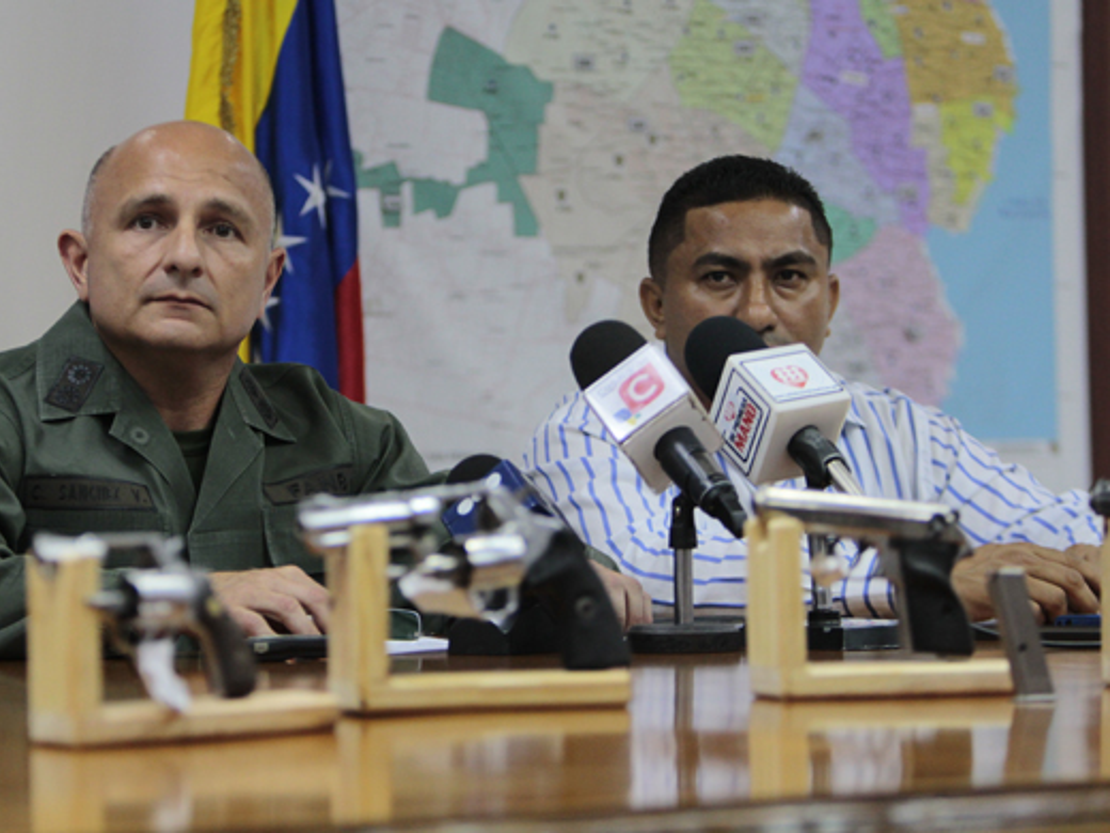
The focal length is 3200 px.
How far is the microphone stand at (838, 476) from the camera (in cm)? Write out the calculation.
Edges: (827, 439), (849, 649)
Actual span ≈ 14.4 cm
Span in the image = √((849 − 827)² + (649 − 439)²) = 211 px
Distance = focal length × actual span ÷ span in the image = 3200 × 14.4 ÷ 211 = 218.4 cm
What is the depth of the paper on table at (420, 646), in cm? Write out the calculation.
Edges: (386, 648), (448, 643)
Actual span ≈ 4.3 cm
Span in the image = √((448 − 386)² + (648 − 643)²) = 62 px
Distance = focal length × actual span ÷ span in the image = 3200 × 4.3 ÷ 62 = 221.9 cm
